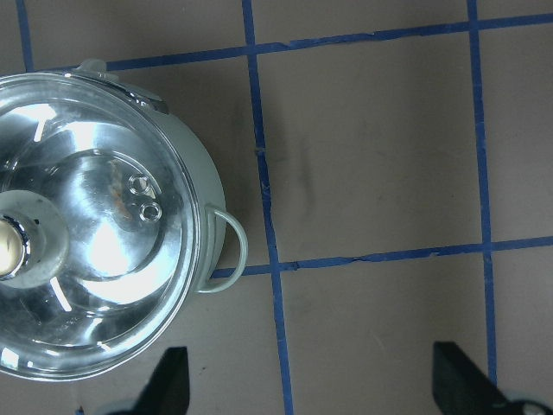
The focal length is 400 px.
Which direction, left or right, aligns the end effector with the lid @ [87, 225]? left
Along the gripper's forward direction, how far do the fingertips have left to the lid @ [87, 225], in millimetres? about 247 mm
